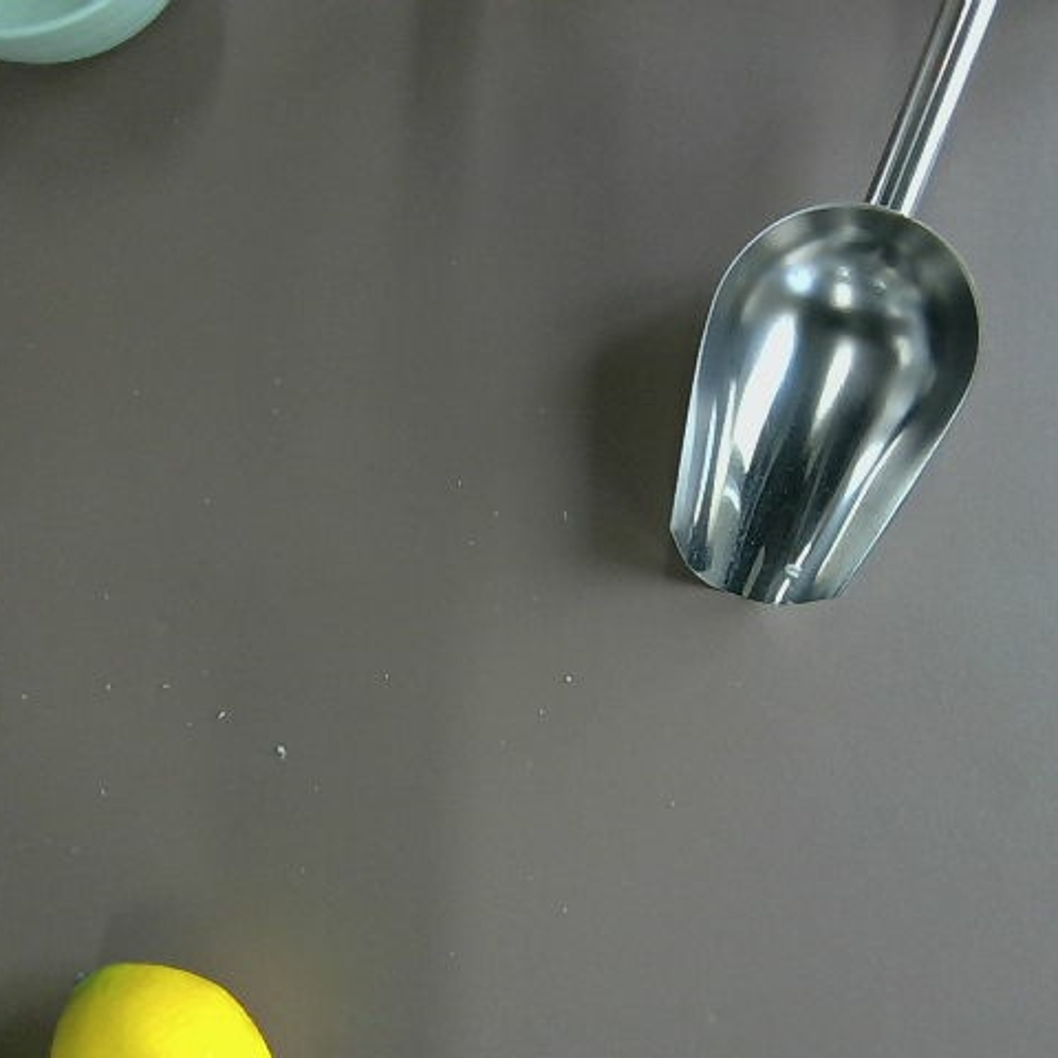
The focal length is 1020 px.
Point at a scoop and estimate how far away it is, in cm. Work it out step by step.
Location: (836, 364)
Endpoints: (728, 271), (977, 321)
Apparent size = sqrt((977 - 728)**2 + (321 - 271)**2) = 254 px
Physical size ~ 9.1 cm
Distance = focal length * physical size / apparent size = 1020 * 9.1 / 254 = 36.5 cm
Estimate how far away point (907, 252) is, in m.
0.37
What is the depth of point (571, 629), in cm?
39.9
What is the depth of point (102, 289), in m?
0.41
